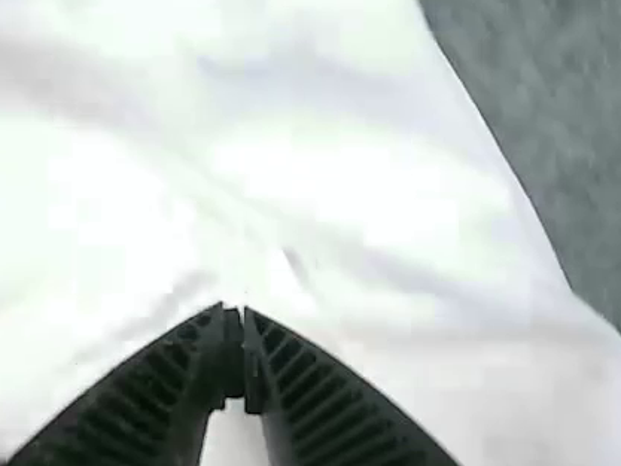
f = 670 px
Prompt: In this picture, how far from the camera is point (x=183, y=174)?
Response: 165 mm

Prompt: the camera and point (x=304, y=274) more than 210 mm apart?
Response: no

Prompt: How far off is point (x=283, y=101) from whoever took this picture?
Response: 170 mm

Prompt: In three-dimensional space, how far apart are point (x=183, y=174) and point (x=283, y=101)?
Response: 31 mm

